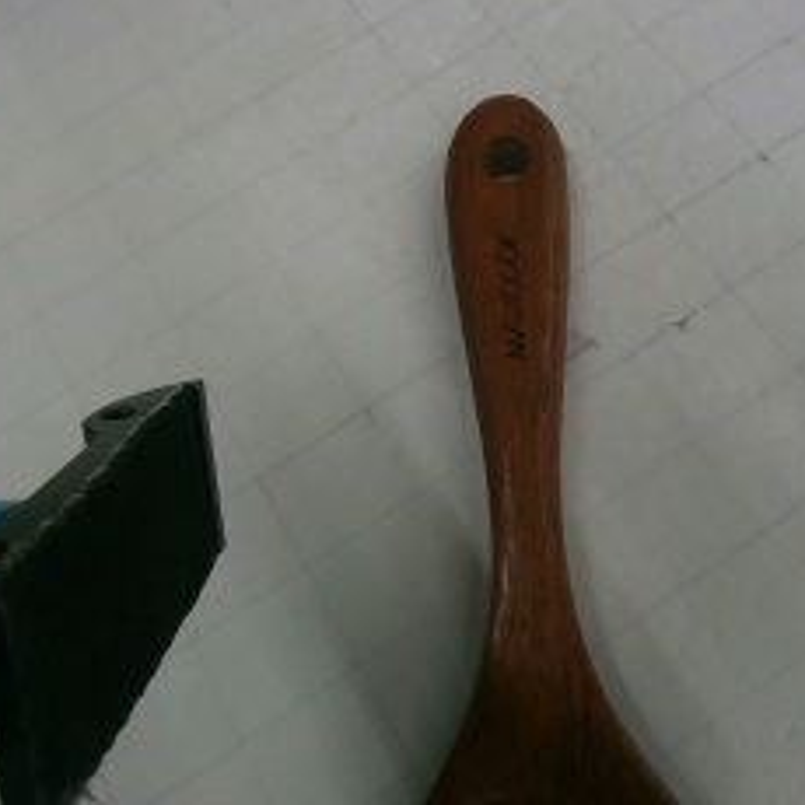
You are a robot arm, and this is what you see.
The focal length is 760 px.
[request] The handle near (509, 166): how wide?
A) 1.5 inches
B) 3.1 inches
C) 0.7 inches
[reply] C
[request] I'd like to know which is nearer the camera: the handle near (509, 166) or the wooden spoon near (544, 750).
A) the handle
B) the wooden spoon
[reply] B
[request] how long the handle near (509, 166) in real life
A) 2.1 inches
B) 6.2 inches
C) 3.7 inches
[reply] C
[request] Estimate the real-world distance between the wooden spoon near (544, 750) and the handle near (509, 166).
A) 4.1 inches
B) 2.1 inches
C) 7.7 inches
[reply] A
